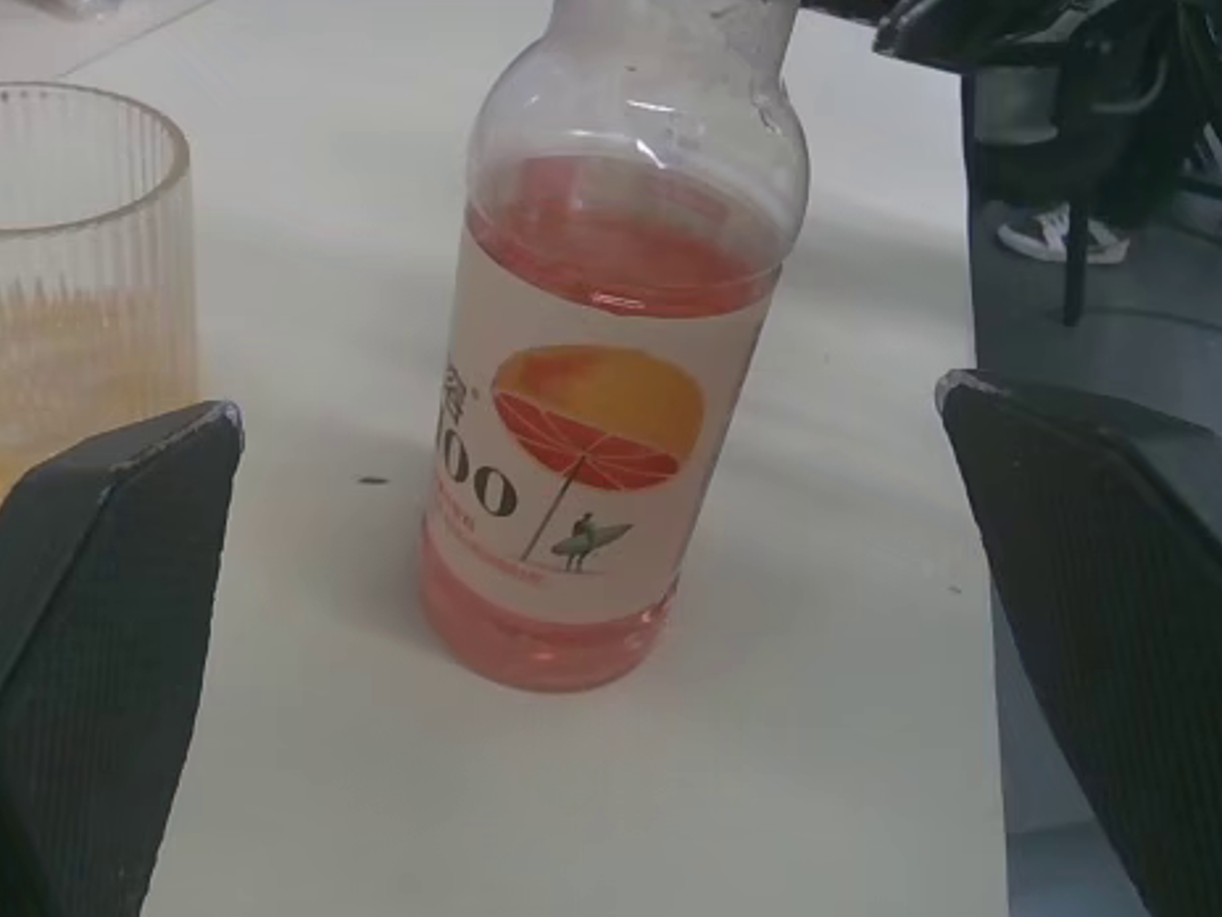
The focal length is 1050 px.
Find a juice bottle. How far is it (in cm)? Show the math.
Location: (636, 148)
Endpoints: (471, 160), (801, 209)
Apparent size = √((801 − 471)² + (209 − 160)²) = 334 px
Real size ≈ 5.9 cm
Distance = focal length × real size / apparent size = 1050 × 5.9 / 334 = 18.5 cm
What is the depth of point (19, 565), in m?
0.066
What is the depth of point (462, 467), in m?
0.214
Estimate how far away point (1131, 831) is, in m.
0.073
